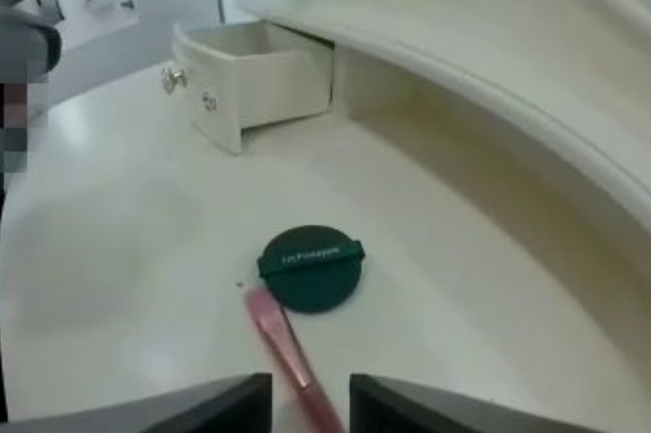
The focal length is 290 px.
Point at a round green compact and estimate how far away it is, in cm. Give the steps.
Location: (313, 272)
Edges: (259, 269), (360, 269)
Size in pixels = 360 - 259 = 101 px
Real size: about 5.4 cm
Depth = focal length * real size / size in pixels = 290 * 5.4 / 101 = 15.5 cm
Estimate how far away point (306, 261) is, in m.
0.155
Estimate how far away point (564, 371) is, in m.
0.118
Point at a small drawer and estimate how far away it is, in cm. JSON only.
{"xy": [255, 82], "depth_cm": 20.7}
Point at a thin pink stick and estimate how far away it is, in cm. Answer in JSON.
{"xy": [286, 346], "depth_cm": 13.4}
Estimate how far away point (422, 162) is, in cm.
22.0
